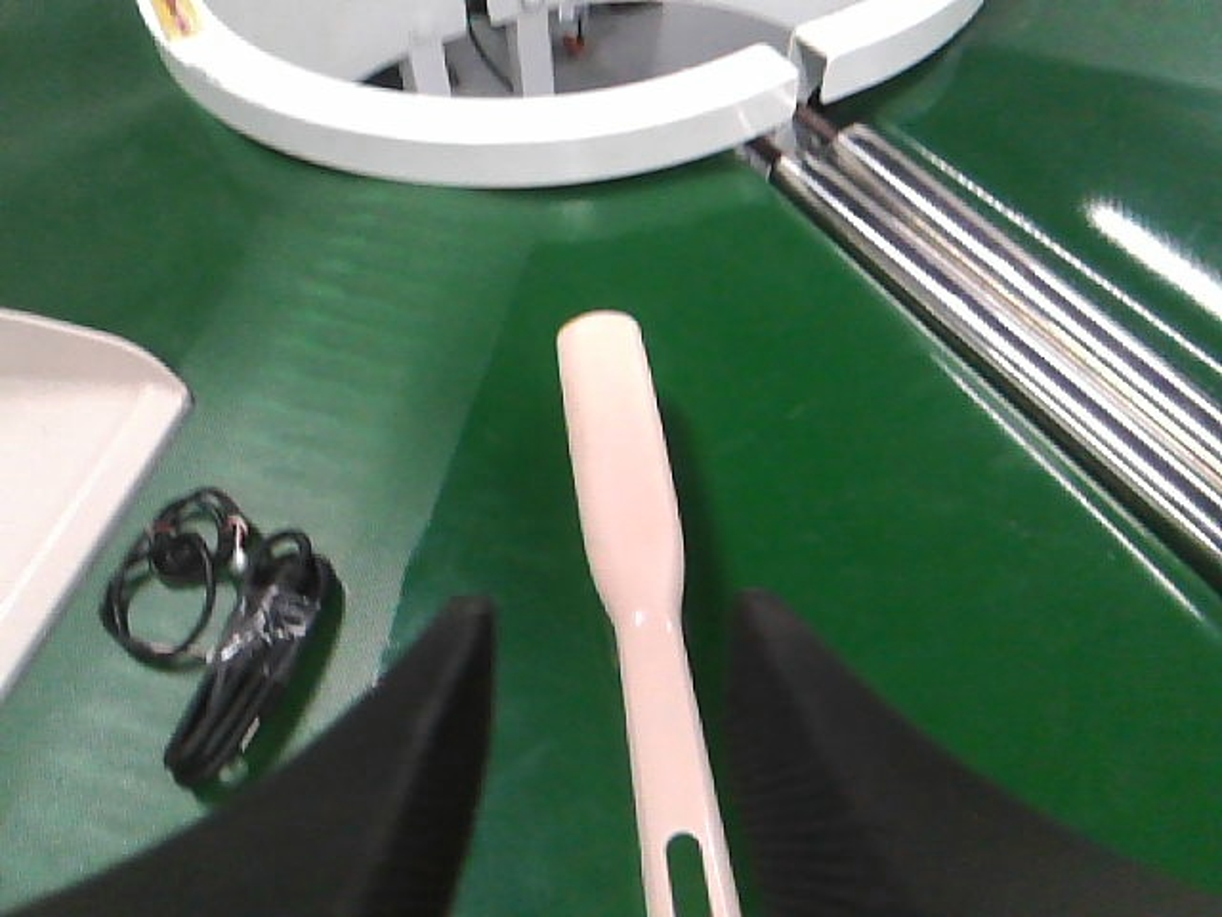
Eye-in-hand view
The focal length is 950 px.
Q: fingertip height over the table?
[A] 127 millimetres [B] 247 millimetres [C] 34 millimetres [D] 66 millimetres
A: B
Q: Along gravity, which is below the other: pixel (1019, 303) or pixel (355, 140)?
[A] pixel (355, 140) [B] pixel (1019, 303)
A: B
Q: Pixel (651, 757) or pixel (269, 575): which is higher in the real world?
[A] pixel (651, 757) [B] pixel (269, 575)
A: A
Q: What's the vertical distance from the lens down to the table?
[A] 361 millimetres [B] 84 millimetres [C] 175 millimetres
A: A
